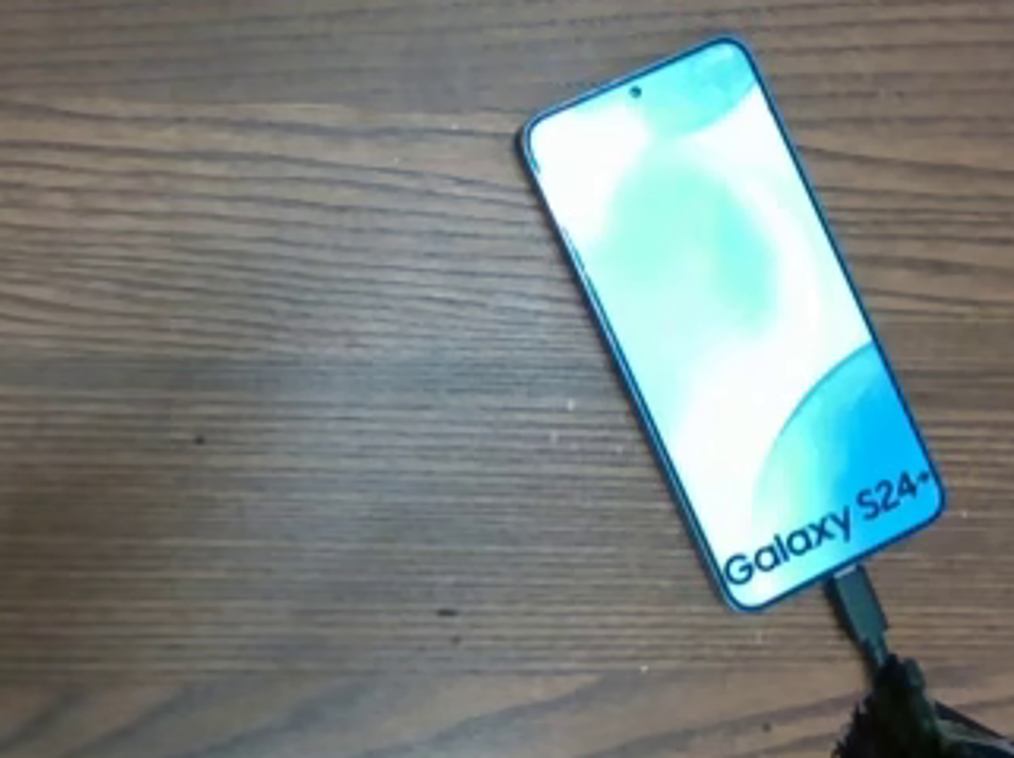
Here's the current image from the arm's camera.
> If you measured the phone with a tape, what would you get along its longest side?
That's around 15.6 centimetres.
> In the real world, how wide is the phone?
Roughly 7.6 centimetres.
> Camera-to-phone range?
Roughly 29.7 centimetres.
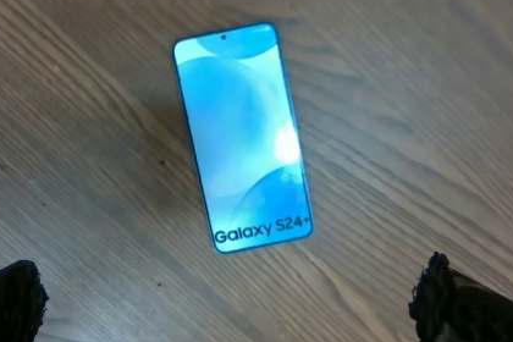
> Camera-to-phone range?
Roughly 27.6 centimetres.
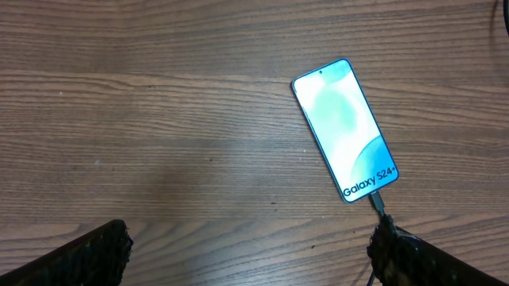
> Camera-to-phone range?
Roughly 29.8 centimetres.
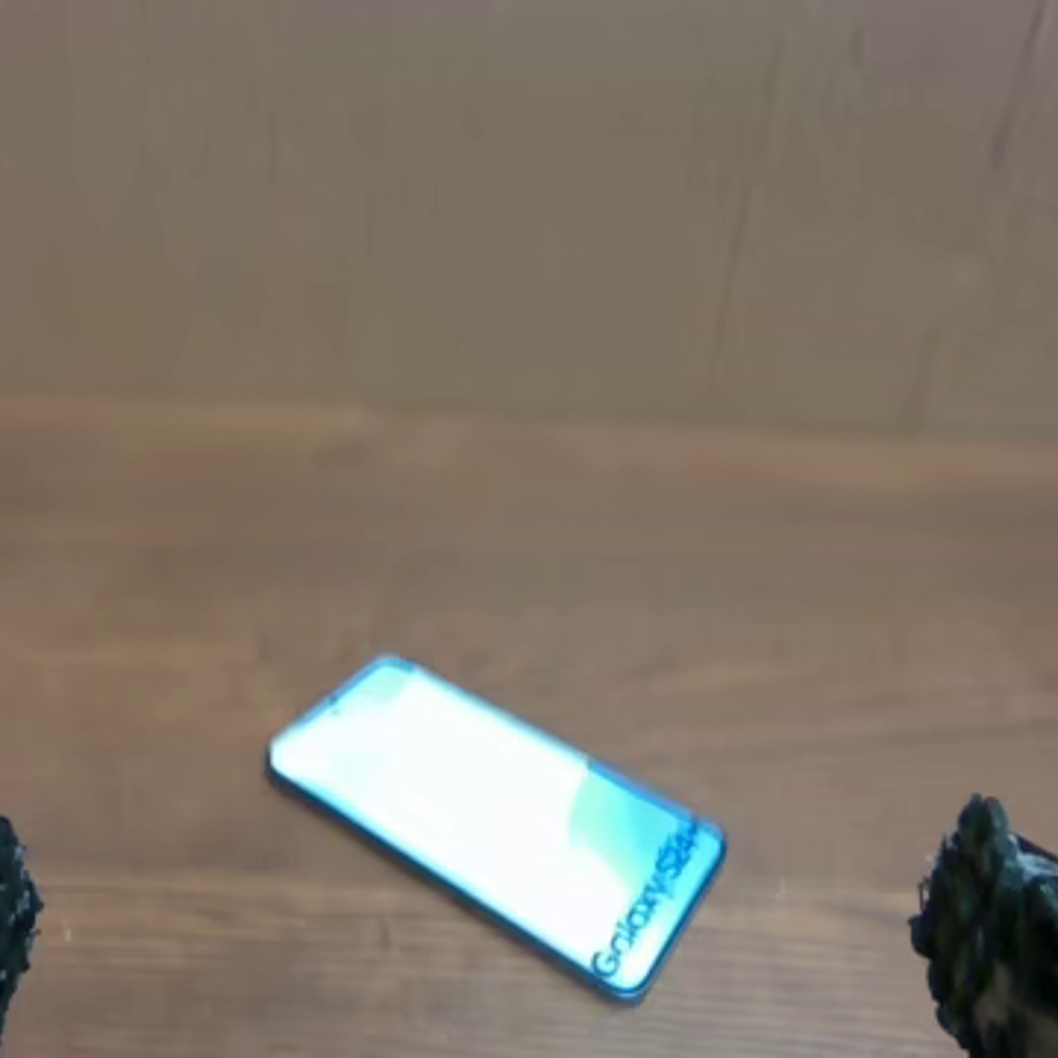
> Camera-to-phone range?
Roughly 32.8 centimetres.
